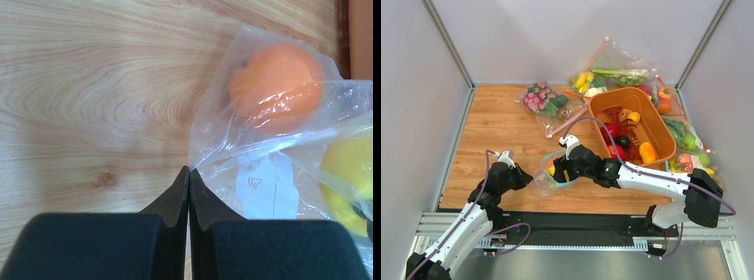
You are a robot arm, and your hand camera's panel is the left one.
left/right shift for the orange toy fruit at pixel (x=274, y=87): Right: 7.2 cm.
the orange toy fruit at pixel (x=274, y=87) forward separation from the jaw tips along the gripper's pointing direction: 7.9 cm.
